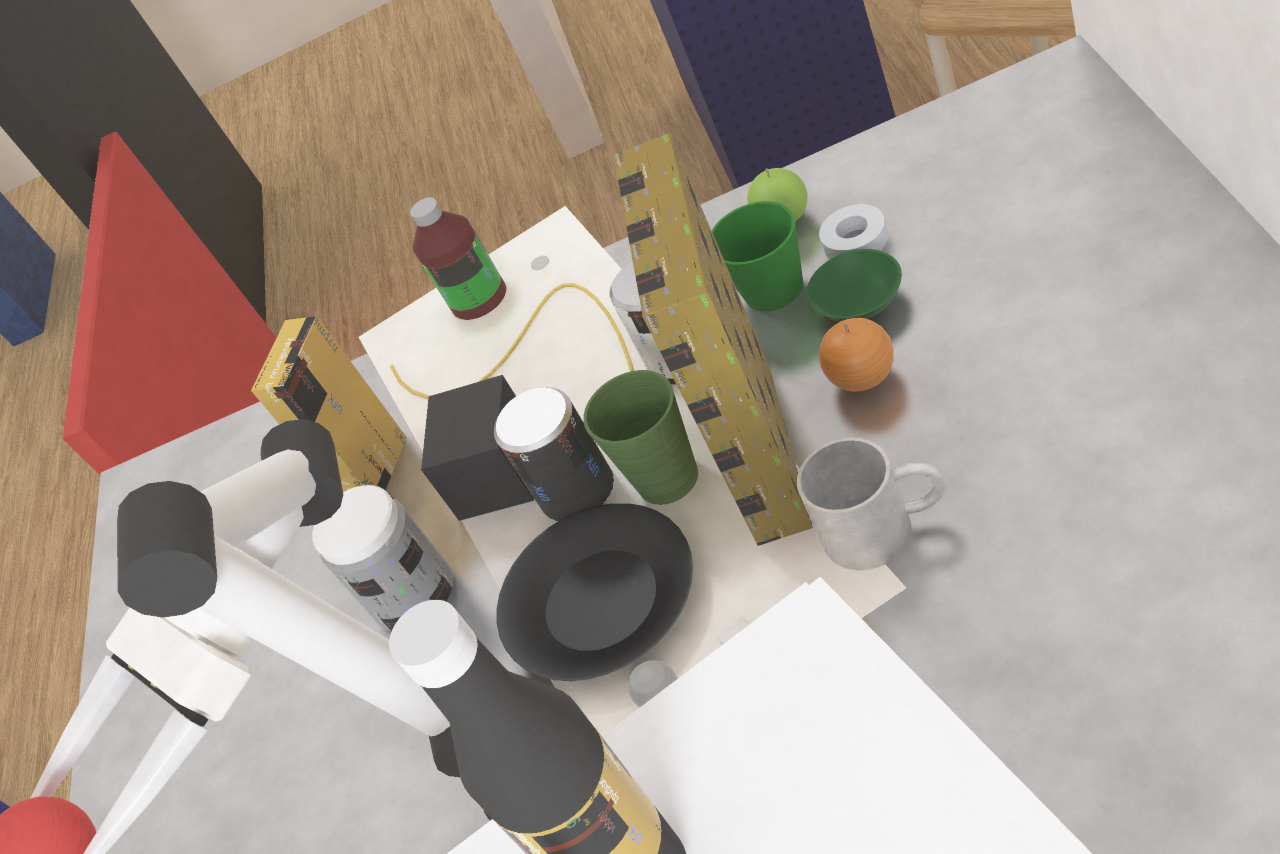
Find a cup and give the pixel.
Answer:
(652, 452)

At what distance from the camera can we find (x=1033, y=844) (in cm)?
63.8

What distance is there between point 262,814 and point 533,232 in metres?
0.707

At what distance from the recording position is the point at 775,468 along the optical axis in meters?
1.100

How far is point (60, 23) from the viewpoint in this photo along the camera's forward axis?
2702mm

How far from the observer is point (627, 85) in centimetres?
324.8

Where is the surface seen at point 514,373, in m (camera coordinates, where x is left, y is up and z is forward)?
(0.129, 0.055, 1.424)

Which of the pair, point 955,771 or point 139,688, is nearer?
point 955,771

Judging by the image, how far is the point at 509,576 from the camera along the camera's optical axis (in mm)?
1216

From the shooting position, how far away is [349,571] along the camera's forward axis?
117.5 centimetres

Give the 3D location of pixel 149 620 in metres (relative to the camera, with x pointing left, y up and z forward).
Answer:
(0.348, -0.137, 0.985)

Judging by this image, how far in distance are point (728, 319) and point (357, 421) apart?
0.454 meters

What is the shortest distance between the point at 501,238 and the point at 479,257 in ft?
5.197

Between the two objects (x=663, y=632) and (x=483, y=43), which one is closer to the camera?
(x=663, y=632)

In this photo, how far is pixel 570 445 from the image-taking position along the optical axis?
119.9 cm

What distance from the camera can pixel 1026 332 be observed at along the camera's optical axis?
3.986 ft

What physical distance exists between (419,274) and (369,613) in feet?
6.231

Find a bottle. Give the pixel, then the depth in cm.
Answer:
[526,747], 57.4 cm
